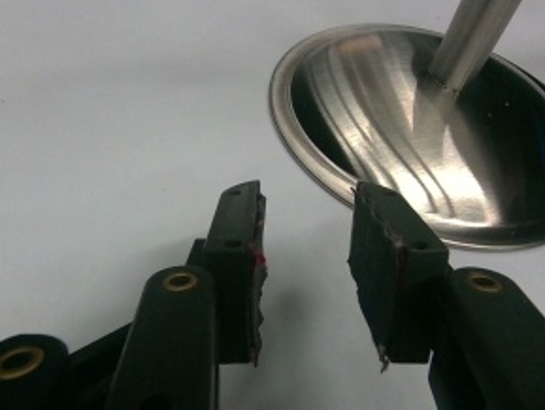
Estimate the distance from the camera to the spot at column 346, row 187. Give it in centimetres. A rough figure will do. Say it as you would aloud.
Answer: fifteen centimetres
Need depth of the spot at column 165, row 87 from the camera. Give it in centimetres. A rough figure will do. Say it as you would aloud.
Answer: eighteen centimetres
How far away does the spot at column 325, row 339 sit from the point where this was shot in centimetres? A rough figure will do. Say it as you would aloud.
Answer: twelve centimetres
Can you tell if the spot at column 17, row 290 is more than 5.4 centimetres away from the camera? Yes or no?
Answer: yes
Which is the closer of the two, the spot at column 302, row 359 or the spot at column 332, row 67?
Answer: the spot at column 302, row 359
